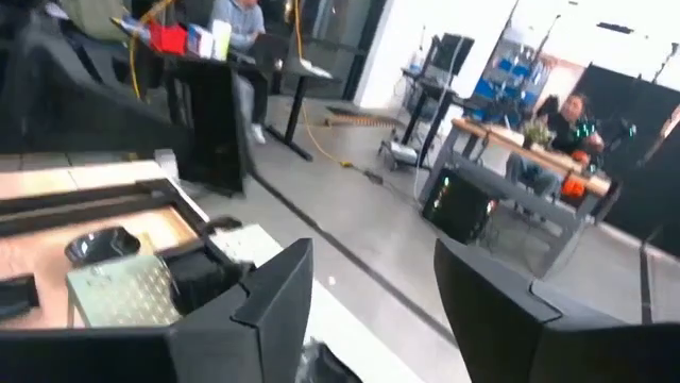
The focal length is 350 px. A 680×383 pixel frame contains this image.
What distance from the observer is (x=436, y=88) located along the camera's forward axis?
3.378 m

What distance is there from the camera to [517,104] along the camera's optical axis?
3289 millimetres

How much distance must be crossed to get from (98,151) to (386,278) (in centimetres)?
208.7

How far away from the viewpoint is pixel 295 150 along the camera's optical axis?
343.4 cm

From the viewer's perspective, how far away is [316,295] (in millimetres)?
397

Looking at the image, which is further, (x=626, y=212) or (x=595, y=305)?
(x=626, y=212)

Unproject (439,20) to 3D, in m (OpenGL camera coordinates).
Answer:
(1.331, 2.475, -4.966)

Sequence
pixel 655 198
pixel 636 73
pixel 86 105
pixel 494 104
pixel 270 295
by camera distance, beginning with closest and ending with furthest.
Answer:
pixel 270 295 < pixel 86 105 < pixel 494 104 < pixel 636 73 < pixel 655 198

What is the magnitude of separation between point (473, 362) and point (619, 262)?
15.302 feet

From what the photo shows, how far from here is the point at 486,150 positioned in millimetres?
3351

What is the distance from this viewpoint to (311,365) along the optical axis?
300 millimetres

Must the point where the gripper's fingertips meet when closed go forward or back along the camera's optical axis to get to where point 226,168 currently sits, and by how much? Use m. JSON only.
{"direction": "forward", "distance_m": 0.082}

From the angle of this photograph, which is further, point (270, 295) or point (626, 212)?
point (626, 212)

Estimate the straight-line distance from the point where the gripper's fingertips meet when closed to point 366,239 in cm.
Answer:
237.6

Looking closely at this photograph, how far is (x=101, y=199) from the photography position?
1.996 feet

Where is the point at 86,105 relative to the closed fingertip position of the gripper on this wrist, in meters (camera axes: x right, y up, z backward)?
(-0.135, 0.060, -0.054)

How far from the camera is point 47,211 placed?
1.788ft

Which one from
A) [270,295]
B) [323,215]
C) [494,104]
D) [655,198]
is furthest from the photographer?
[655,198]

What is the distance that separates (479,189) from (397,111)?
3.183 m

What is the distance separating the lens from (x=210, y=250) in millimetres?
383

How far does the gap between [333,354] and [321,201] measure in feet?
8.006

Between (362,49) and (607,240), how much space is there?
4.175m

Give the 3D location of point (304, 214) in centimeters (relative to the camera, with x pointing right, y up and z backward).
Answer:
(-30.8, -16.0, -249.5)

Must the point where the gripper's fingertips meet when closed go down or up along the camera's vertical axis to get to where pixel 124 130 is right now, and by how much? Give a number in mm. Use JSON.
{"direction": "up", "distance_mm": 50}

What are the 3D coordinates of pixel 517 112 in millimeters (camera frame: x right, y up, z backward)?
(1608, 752, -3237)

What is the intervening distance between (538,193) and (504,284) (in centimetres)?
333.3

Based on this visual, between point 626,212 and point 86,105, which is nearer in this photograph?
point 86,105
